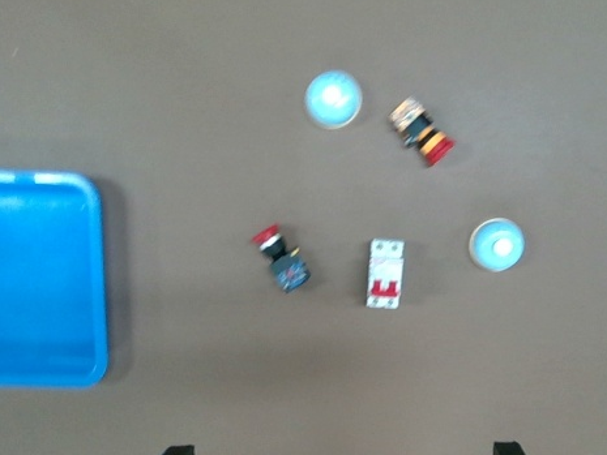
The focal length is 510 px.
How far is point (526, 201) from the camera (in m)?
0.615
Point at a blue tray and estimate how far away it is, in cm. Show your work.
Location: (30, 270)
Edge pixels: (32, 172), (32, 385)
Size in pixels = 385 - 172 = 213 px
Physical size ~ 26.0 cm
Depth = focal length * physical size / size in pixels = 510 * 26.0 / 213 = 62.3 cm
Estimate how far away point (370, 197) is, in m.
0.615
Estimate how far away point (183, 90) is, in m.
0.598
